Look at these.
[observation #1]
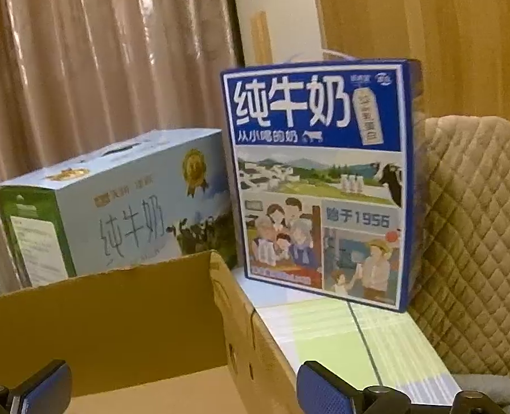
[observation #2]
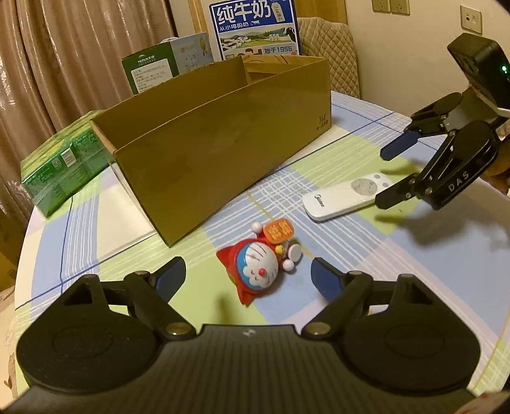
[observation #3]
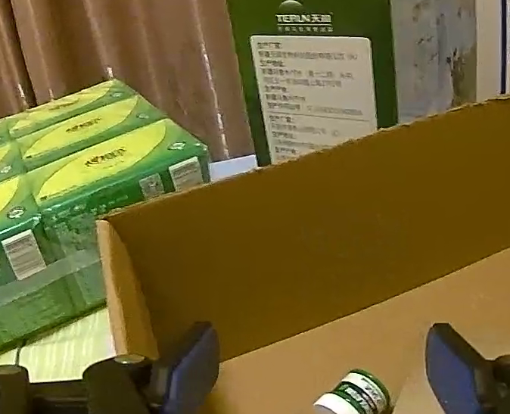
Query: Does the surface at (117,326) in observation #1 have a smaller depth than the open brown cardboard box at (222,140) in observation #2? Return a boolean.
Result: False
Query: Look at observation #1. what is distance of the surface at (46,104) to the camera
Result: 50.1 inches.
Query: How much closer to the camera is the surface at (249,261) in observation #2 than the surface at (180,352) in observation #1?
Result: 8.2 inches.
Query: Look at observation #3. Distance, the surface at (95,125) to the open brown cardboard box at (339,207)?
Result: 10.3 inches.
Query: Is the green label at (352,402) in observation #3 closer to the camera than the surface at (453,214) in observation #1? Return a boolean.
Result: True
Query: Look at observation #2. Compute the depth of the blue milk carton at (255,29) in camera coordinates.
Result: 20.4 inches.
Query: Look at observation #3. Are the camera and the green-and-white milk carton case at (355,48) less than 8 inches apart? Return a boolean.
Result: False
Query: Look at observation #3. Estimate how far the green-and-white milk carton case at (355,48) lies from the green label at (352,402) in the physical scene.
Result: 8.8 inches.
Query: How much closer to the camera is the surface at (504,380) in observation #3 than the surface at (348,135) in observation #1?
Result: 13.9 inches.
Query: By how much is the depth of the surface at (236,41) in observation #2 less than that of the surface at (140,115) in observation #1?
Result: 30.6 inches.
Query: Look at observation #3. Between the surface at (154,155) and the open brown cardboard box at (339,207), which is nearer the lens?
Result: The open brown cardboard box at (339,207).
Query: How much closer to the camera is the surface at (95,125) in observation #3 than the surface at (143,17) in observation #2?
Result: 19.5 inches.
